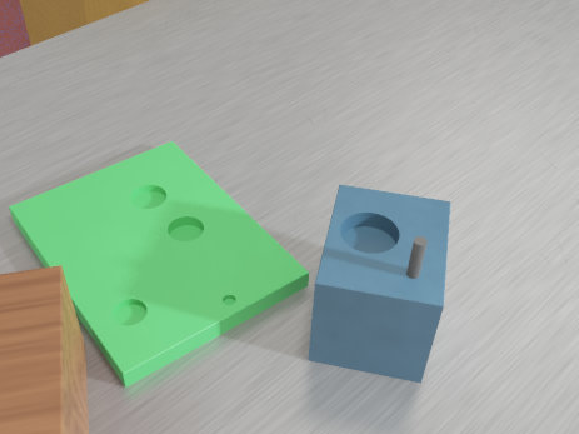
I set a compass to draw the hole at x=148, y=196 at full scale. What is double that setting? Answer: Roughly 2.7 cm
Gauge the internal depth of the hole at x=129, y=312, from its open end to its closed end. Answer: Roughly 0.6 cm
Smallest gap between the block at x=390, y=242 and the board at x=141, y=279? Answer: Roughly 1.1 cm
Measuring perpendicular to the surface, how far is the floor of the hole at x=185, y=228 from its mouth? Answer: Roughly 0.9 cm
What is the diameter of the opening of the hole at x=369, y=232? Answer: Roughly 3.4 cm
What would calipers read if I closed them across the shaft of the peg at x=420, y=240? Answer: Roughly 0.7 cm
